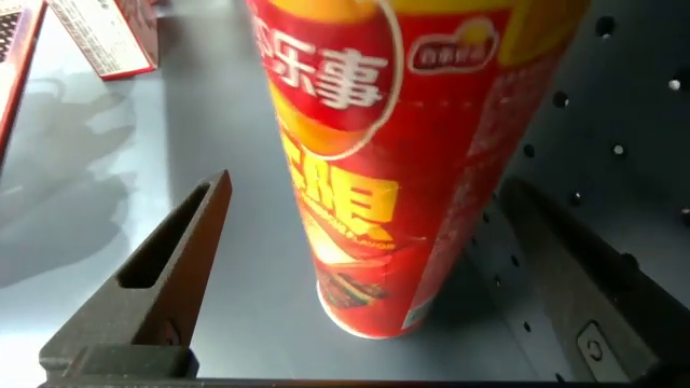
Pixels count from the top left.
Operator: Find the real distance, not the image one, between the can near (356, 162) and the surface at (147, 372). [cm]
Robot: 5.3
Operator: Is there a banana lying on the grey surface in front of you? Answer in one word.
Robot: No
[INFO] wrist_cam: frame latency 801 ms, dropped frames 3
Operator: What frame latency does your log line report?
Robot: The log line reports a frame latency of 801 ms.
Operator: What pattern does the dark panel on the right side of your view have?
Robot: Scattered small round holes
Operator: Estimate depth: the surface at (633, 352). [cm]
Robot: 6.7
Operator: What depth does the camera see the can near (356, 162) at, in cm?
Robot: 7.3
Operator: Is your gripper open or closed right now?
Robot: Open
